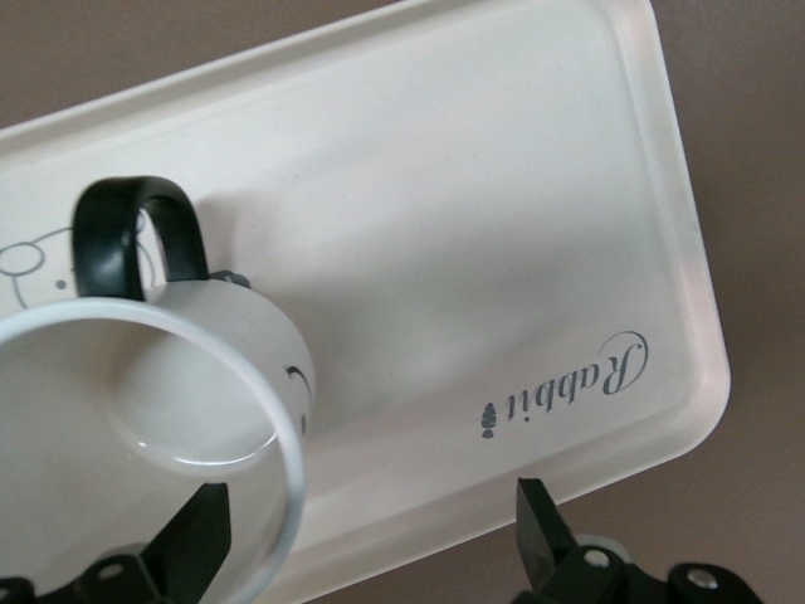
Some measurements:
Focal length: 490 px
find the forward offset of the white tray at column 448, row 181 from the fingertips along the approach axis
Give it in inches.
1.9
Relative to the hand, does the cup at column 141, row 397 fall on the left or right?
left
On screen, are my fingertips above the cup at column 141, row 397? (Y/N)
N
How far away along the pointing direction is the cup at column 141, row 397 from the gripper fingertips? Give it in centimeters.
4.0
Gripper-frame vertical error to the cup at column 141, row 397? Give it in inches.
0.8 up
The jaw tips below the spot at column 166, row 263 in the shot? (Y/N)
Y
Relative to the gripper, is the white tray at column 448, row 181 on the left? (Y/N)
N
